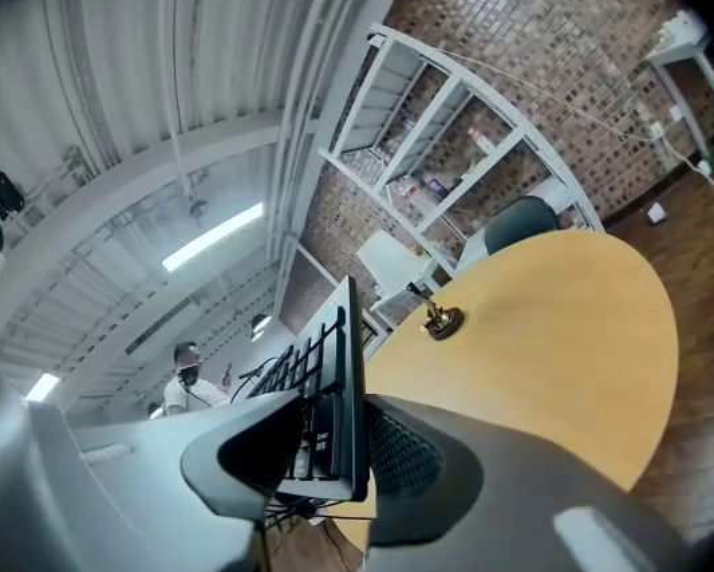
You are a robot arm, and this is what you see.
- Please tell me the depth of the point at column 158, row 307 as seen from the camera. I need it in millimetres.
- 2108 millimetres.
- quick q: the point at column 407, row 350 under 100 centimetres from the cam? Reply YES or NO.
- YES
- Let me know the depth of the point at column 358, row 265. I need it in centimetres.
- Maybe 309.1 centimetres.
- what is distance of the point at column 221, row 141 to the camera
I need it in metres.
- 1.261 metres, roughly.
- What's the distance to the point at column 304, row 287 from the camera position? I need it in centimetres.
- Its depth is about 464.4 centimetres.
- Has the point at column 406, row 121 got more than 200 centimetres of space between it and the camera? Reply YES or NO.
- NO
